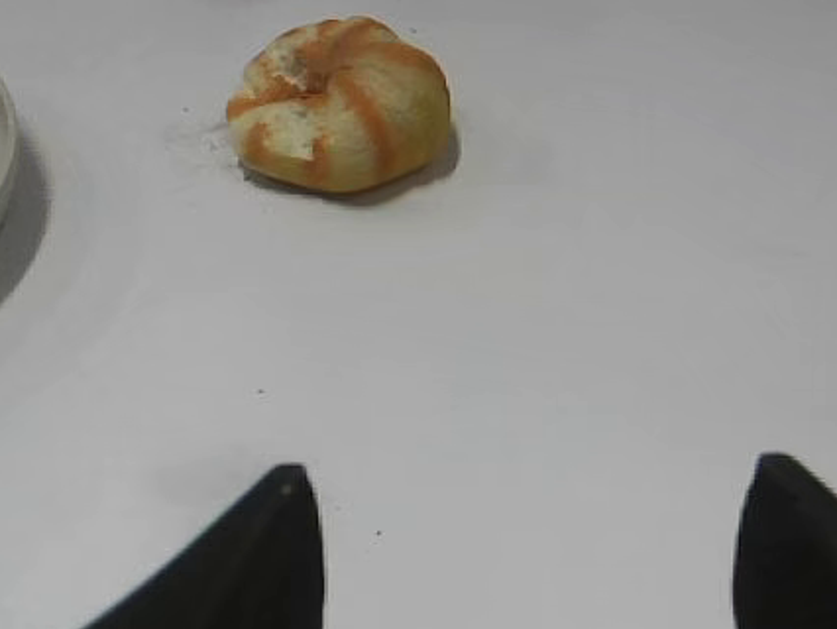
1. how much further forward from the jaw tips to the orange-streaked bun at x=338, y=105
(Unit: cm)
32.8
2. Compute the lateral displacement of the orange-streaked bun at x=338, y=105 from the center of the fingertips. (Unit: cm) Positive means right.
-8.0
